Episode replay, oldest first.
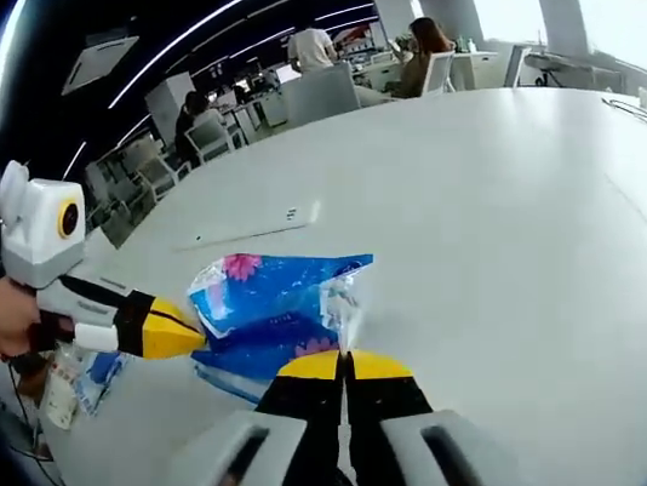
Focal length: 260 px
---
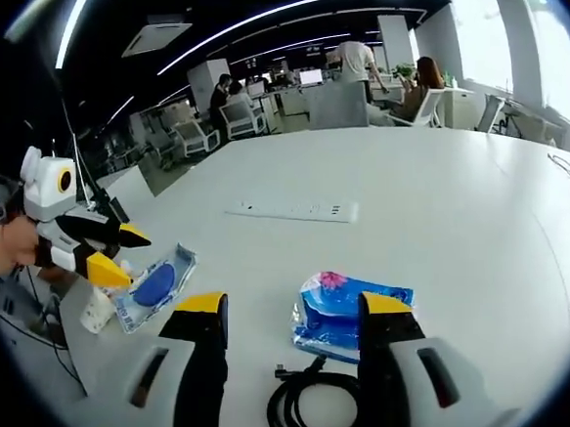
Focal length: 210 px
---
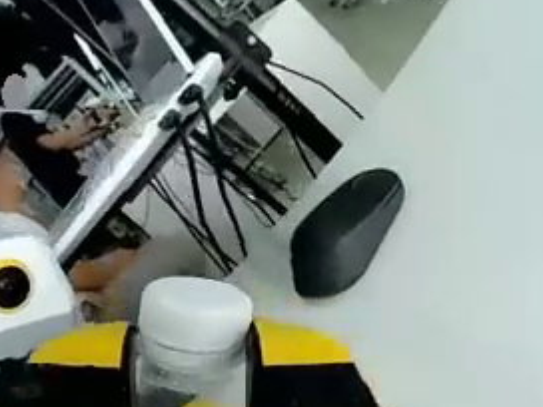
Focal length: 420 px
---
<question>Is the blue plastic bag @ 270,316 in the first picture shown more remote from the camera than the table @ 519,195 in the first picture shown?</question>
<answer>No</answer>
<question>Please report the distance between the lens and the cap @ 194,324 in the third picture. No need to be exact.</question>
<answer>107 mm</answer>
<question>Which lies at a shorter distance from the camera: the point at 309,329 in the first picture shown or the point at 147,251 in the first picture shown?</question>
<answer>The point at 309,329 in the first picture shown</answer>
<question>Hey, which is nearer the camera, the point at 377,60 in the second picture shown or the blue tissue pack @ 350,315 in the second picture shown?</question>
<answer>The blue tissue pack @ 350,315 in the second picture shown</answer>
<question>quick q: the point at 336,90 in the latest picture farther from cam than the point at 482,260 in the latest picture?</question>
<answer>Yes</answer>
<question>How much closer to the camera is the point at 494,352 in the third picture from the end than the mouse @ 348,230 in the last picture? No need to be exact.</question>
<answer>125 mm</answer>
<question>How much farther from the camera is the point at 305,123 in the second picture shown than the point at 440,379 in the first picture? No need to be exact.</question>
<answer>4038 mm</answer>
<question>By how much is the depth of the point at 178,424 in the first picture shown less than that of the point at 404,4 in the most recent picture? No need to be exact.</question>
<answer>2745 mm</answer>
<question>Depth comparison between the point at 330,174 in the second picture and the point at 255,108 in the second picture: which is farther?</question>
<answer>The point at 255,108 in the second picture</answer>
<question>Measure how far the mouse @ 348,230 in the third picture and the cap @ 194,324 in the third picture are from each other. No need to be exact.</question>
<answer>169 mm</answer>
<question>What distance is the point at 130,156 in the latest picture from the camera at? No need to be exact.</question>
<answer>293 mm</answer>
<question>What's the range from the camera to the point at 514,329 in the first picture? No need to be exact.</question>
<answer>139 mm</answer>
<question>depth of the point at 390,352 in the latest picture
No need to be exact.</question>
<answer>202 mm</answer>
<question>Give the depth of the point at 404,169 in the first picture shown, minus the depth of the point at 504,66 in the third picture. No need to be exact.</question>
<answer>89 mm</answer>
